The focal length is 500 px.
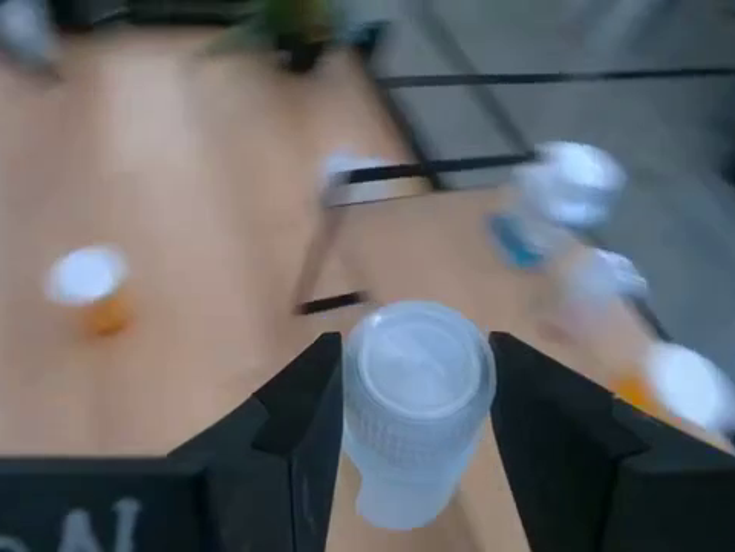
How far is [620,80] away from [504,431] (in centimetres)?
325.4

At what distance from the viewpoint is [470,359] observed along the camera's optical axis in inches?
4.13

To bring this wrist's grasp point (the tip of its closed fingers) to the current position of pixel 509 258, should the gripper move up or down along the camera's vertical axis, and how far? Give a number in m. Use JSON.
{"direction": "up", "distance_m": 0.031}

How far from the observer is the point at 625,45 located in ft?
10.078

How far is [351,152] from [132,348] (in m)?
0.335

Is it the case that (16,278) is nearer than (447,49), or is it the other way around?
(16,278)

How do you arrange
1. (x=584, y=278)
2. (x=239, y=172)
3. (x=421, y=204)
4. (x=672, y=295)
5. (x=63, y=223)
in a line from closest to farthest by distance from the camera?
(x=584, y=278) → (x=421, y=204) → (x=63, y=223) → (x=239, y=172) → (x=672, y=295)

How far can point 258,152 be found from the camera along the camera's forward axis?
0.559m

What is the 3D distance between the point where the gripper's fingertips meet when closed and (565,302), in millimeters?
285

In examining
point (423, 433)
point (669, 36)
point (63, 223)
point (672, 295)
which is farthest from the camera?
point (669, 36)

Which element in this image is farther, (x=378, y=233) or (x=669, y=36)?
(x=669, y=36)

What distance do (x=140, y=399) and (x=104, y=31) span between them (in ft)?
1.564

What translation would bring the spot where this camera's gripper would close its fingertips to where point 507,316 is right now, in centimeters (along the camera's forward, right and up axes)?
(23.6, 8.9, -1.1)

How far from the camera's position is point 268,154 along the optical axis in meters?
0.562

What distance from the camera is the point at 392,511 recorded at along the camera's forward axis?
12.7 cm

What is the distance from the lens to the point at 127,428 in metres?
0.369

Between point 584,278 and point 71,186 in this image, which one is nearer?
point 584,278

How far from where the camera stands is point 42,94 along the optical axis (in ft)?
1.706

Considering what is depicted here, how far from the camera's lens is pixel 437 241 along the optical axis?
1.245 ft

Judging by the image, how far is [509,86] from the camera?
2.452 metres

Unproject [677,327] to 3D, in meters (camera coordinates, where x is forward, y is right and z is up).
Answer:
(1.824, 1.144, -0.189)

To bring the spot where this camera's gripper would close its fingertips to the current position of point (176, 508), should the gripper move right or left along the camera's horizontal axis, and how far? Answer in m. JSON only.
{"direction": "left", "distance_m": 0.022}

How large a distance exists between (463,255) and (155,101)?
40.9 centimetres

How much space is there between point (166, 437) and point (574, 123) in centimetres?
252.0

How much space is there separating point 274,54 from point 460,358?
2.076ft

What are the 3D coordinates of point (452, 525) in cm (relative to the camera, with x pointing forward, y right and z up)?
(39.5, 6.8, -19.9)

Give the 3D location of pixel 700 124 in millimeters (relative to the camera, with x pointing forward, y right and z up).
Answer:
(2744, 1858, 841)
